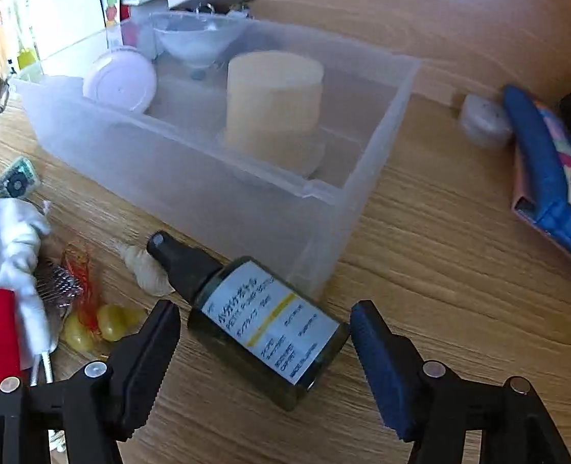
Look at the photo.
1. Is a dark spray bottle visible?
yes
